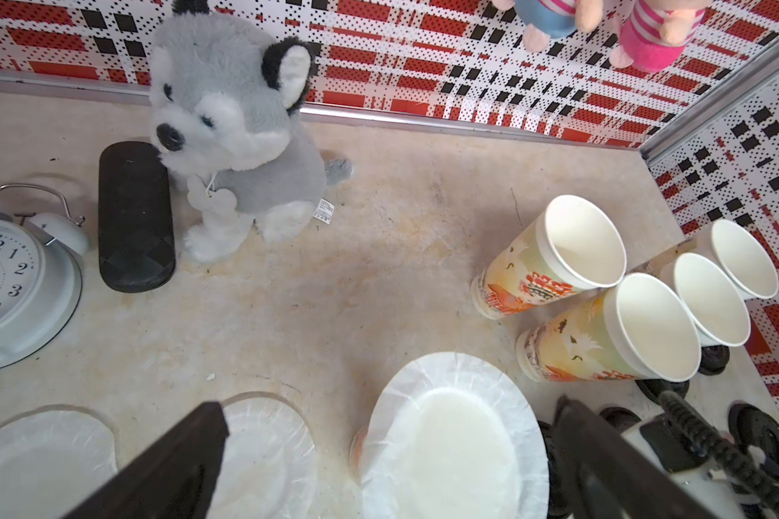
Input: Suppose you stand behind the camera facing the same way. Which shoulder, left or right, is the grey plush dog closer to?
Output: Left
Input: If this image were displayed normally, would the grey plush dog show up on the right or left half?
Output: Left
